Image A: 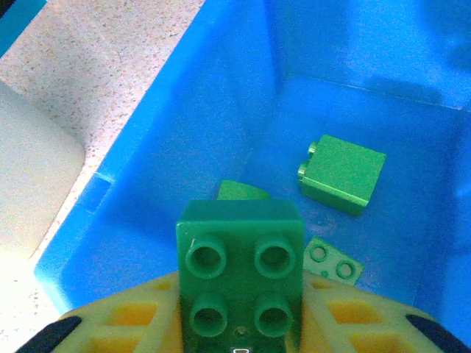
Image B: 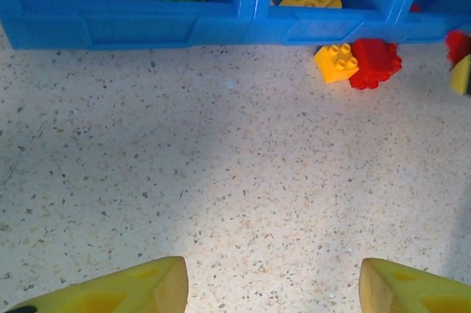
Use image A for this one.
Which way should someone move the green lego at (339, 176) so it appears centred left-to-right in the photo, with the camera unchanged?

left

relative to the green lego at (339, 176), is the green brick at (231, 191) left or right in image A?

left

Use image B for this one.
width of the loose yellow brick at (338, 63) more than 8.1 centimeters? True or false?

False

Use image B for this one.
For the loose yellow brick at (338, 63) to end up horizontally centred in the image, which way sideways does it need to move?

left

